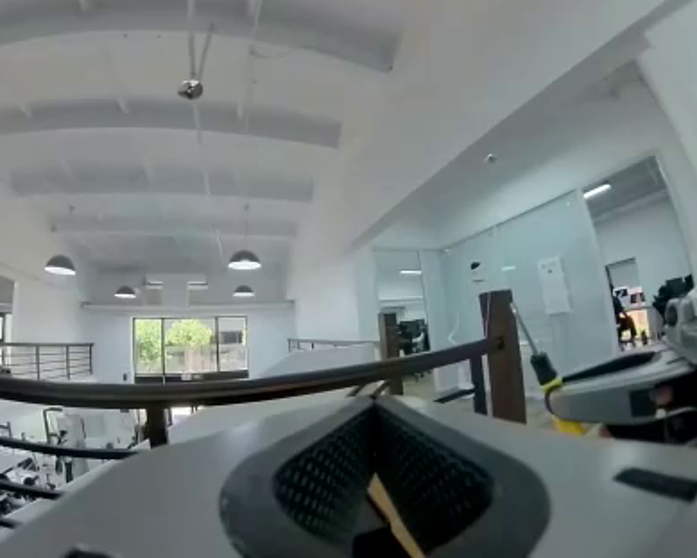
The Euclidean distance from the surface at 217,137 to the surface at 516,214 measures 4.30 m.
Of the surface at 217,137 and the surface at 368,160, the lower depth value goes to the surface at 368,160.
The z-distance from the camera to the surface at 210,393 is 0.85 m.
